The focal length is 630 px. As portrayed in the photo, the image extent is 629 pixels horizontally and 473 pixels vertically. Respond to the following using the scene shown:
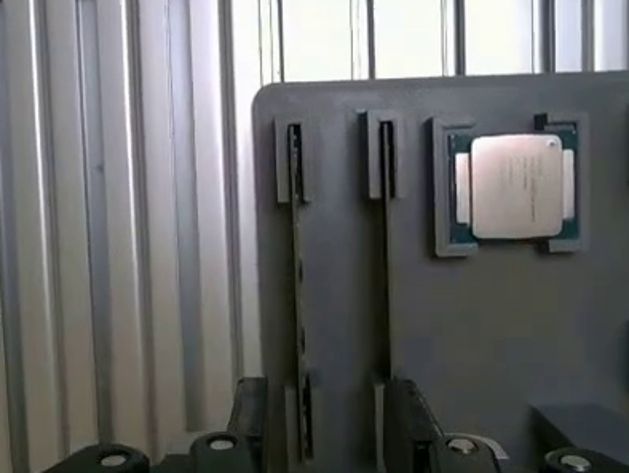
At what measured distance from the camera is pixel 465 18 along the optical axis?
0.28m

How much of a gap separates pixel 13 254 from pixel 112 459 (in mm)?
201

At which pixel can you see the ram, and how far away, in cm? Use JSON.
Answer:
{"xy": [297, 306], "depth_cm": 26.7}

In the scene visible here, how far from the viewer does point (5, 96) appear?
0.878 feet

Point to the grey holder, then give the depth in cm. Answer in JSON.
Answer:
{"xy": [486, 339], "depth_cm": 27.8}

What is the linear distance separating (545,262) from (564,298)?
0.02 m

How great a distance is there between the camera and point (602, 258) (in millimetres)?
278

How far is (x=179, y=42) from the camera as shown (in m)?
0.27

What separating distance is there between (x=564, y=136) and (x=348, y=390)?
0.14 metres

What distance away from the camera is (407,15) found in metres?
0.27

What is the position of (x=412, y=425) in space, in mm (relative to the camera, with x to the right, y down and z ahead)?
(19, 36, 123)

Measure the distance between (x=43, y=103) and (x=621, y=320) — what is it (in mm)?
270

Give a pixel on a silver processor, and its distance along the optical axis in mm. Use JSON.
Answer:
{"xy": [514, 186], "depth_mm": 259}

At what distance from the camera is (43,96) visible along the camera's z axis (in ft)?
0.88

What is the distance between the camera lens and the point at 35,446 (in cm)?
27.8

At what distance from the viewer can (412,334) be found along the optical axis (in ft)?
0.90

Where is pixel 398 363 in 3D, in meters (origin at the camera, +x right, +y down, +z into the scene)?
(0.036, 0.055, 0.276)
